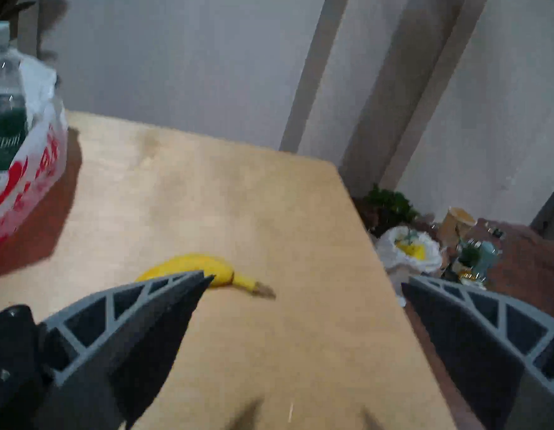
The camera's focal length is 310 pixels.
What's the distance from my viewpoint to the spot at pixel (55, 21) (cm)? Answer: 125.9
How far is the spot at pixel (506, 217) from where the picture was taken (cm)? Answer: 255.7
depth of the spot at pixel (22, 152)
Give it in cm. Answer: 26.2
